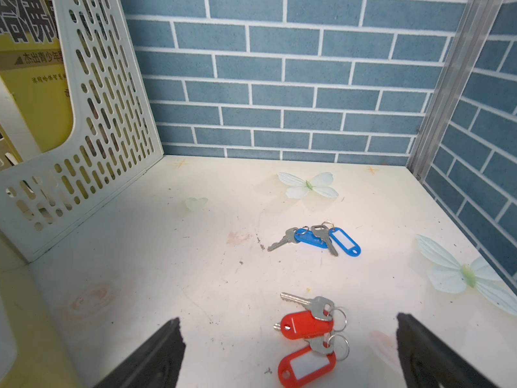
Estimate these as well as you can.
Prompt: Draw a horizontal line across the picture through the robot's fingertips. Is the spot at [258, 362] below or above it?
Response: below

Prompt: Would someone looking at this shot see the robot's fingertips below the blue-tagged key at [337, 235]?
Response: yes

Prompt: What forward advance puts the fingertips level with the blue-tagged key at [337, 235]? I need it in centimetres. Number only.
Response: 18.4

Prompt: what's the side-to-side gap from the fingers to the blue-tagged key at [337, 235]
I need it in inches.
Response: right: 2.8

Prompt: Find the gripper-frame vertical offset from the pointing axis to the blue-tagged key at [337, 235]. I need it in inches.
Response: down: 3.3

